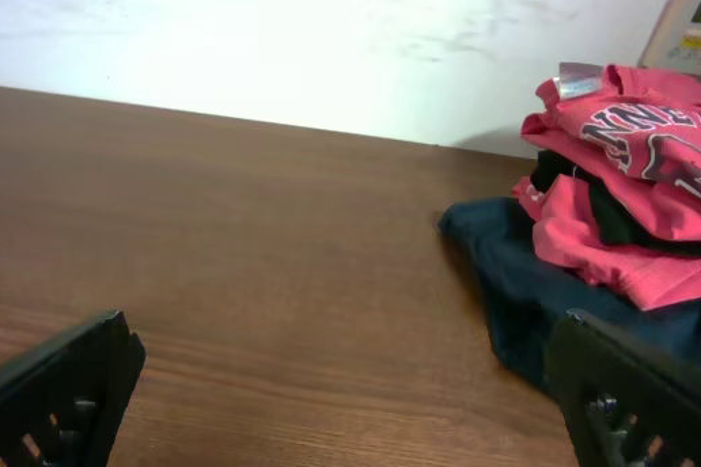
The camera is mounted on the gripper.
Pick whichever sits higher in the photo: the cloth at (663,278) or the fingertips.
the cloth at (663,278)
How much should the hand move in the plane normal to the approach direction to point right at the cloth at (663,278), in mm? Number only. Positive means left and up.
[-211, -83]
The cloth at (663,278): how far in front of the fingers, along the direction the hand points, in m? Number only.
0.175
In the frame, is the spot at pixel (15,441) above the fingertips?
no
